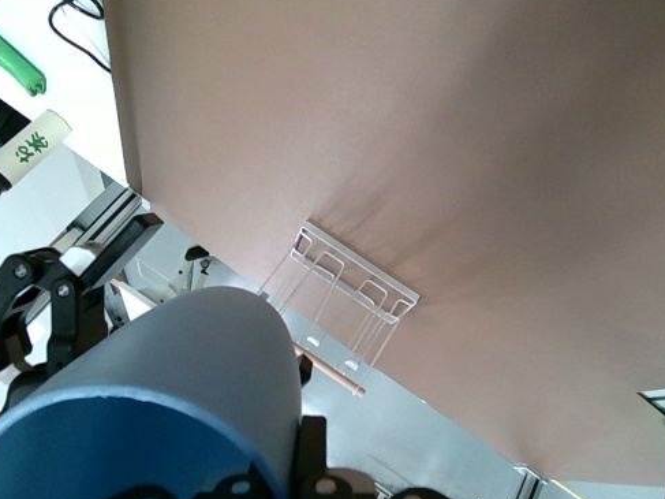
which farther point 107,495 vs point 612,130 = point 612,130
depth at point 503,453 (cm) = 127.5
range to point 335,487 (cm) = 11.7
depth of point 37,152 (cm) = 112.4
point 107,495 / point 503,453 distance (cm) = 128.8
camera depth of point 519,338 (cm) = 81.7
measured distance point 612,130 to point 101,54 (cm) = 74.7
